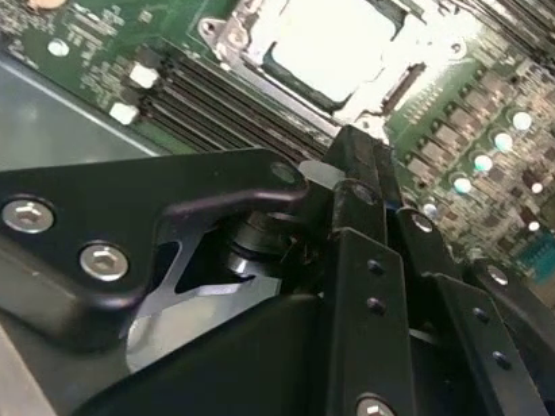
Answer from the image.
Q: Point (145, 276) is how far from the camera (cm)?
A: 7.3
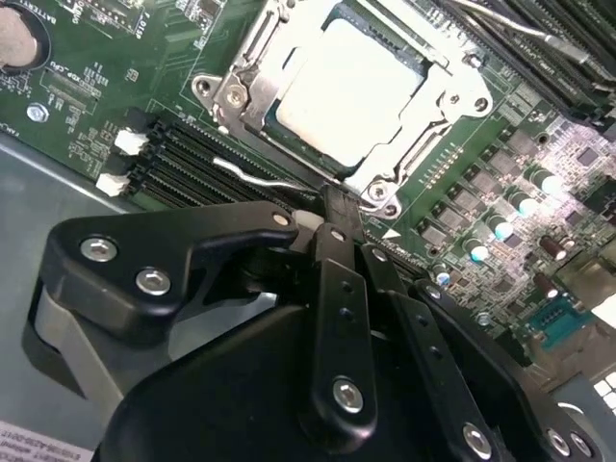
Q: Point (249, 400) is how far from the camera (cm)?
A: 6.2
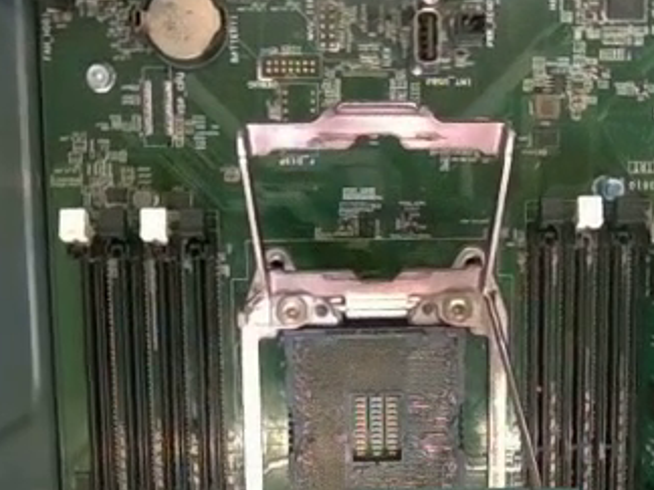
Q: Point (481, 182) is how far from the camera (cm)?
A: 22.6
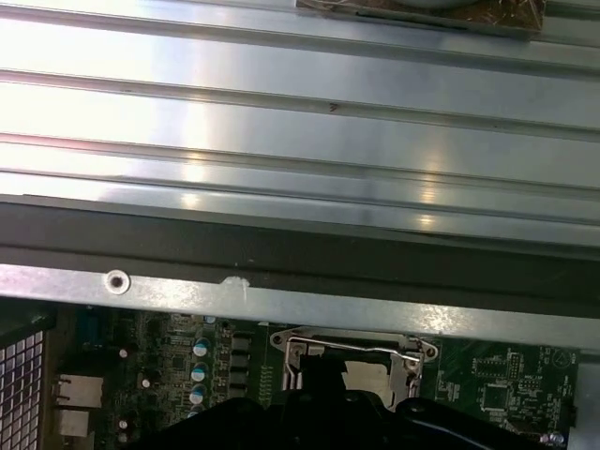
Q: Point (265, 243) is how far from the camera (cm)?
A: 7.2
